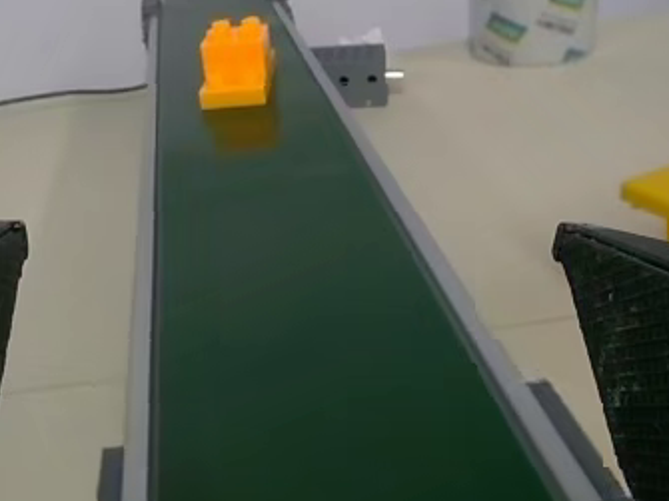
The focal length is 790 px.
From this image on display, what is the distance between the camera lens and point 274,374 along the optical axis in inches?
7.37

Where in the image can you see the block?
(236, 60)

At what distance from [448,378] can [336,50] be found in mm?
414

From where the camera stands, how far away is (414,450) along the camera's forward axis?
16.7 centimetres

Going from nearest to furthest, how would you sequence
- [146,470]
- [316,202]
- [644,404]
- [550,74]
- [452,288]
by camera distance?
[644,404] < [146,470] < [452,288] < [316,202] < [550,74]

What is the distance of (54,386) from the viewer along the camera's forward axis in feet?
1.047

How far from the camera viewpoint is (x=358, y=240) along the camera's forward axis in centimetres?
24.6

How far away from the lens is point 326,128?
12.76 inches

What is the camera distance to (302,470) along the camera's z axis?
0.162 m

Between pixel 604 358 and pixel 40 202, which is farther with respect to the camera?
pixel 40 202

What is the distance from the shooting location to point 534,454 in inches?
6.73

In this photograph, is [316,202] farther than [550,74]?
No

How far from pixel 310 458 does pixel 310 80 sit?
9.79 inches

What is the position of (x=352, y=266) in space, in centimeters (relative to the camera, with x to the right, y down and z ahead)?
(0.5, 0.4, 23.3)

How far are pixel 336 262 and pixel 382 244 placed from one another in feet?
0.056

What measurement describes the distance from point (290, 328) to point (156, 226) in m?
0.079

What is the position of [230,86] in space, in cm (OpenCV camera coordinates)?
(-4.8, -7.5, 35.7)

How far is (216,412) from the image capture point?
177 mm
